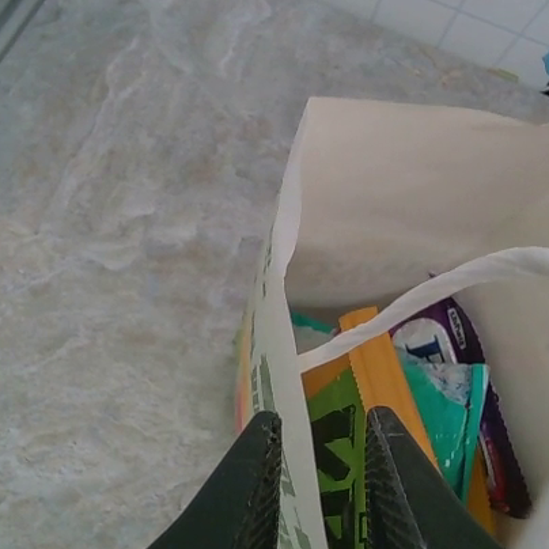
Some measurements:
How far to the side of the end effector does the purple packet at (438, 334) lie? Measure in centimeters. Round it.
Answer:
right by 7
How far to the side of the end effector does the paper bag at (398, 192) lie? Measure in centimeters. Round it.
Answer:
right by 3
Teleop check — nudging the hand 7 cm forward, would it still be short of the paper bag at (398, 192)? (Y/N)
Answer:
Y
From where this photo was taken, how far away is the purple packet at (438, 334)? Measure in centimeters. Round it. Number only.
Answer:
30
